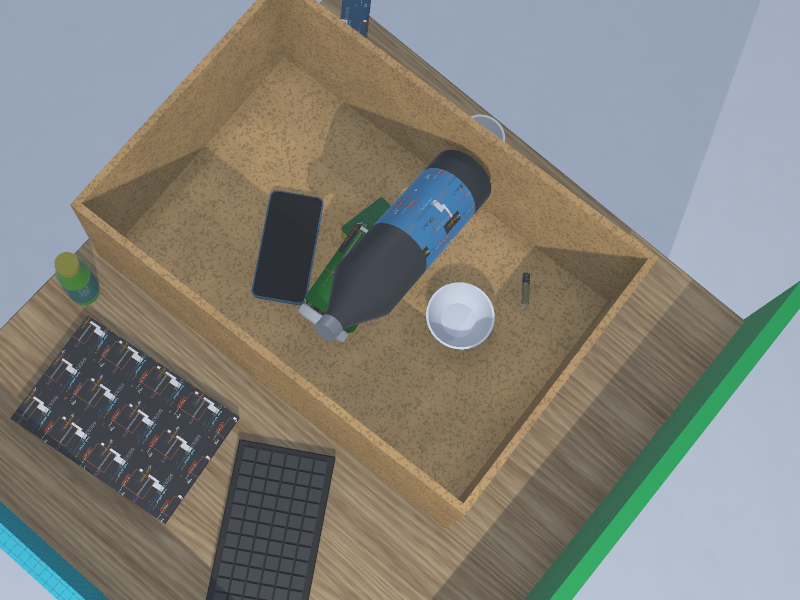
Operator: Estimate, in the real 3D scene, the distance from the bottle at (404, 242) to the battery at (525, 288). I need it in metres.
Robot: 0.27 m
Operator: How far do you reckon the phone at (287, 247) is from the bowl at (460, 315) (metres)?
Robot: 0.26 m
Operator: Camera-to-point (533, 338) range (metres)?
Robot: 1.74 m
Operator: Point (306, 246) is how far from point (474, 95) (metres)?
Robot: 1.18 m
